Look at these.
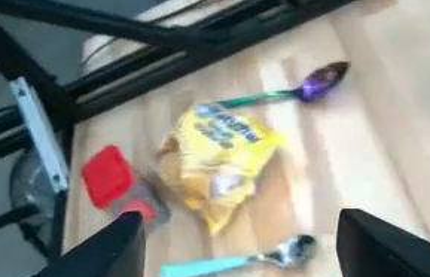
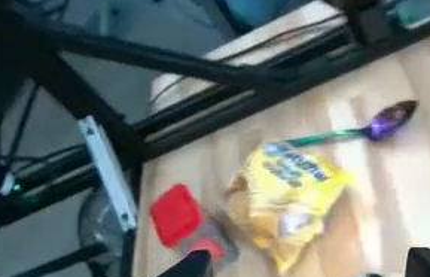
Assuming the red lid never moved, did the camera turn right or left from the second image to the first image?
right
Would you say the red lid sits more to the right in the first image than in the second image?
no
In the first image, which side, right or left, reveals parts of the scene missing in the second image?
right
